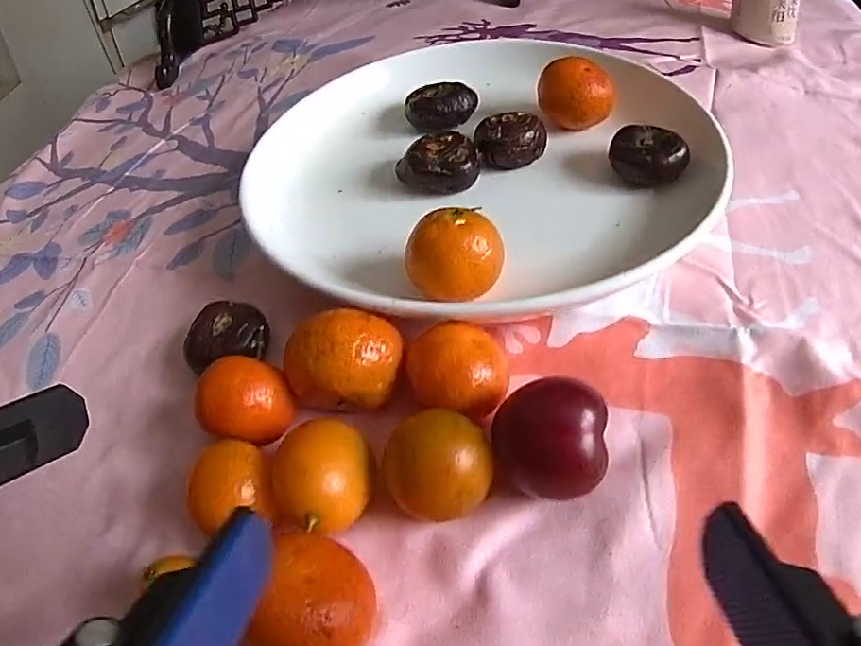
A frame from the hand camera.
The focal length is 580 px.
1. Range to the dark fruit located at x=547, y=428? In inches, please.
6.9 in
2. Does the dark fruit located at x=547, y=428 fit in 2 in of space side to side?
yep
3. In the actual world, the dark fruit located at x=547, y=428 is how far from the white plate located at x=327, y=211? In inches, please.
7.3 in
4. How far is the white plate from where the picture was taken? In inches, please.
11.6 in
